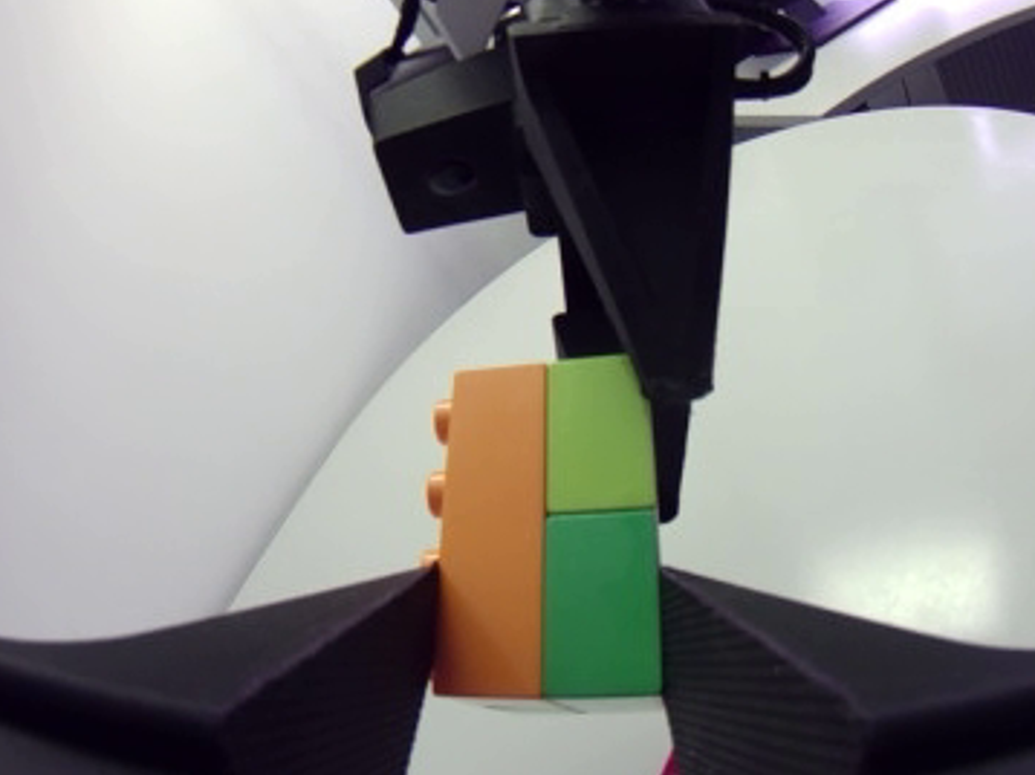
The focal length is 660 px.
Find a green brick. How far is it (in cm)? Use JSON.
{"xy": [599, 545], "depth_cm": 10.4}
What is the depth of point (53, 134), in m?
0.578
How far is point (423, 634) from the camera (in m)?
0.094
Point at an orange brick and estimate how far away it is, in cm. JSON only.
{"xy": [490, 640], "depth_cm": 9.9}
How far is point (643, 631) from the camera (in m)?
0.095
